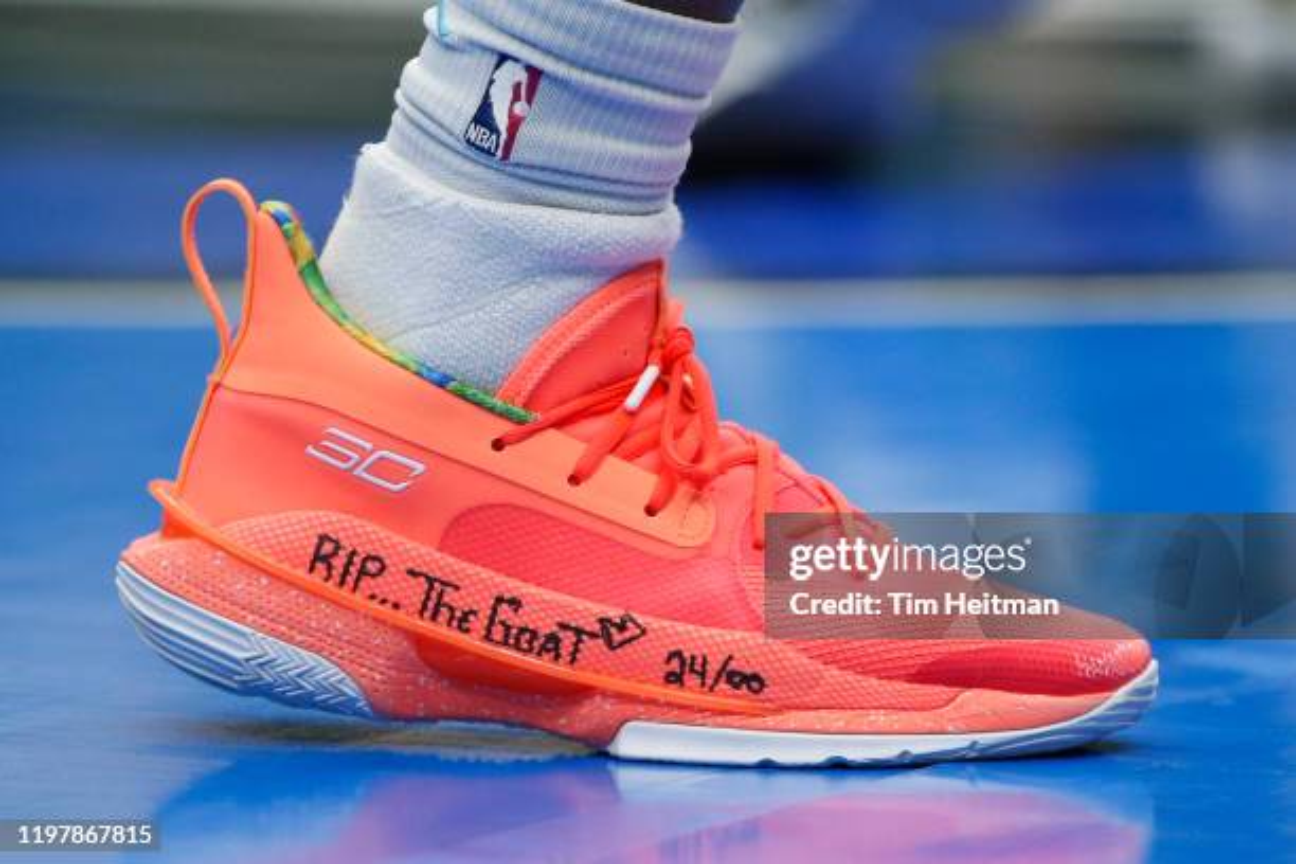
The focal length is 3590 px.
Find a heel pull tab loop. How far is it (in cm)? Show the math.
Position in the image: (198, 257)
Edge pixels: (217, 181), (219, 365)
Span in pixels = √((219 − 217)² + (365 − 181)²) = 184 px
Real span ≈ 5.7 cm
Distance from the camera = focal length × real span / span in pixels = 3590 × 5.7 / 184 = 111.2 cm
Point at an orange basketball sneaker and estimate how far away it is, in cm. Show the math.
Position in the image: (541, 545)
Edge pixels: (193, 443), (1125, 723)
Span in pixels = √((1125 − 193)² + (723 − 443)²) = 973 px
Real span ≈ 29.5 cm
Distance from the camera = focal length × real span / span in pixels = 3590 × 29.5 / 973 = 108.8 cm
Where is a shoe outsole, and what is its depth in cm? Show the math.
Position in the image: (634, 742)
Edge pixels: (142, 632), (1125, 725)
Span in pixels = √((1125 − 142)² + (725 − 632)²) = 987 px
Real span ≈ 29.7 cm
Distance from the camera = focal length × real span / span in pixels = 3590 × 29.7 / 987 = 108.0 cm
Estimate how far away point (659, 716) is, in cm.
108.2
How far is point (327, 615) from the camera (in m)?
1.08
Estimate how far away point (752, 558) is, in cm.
110.2
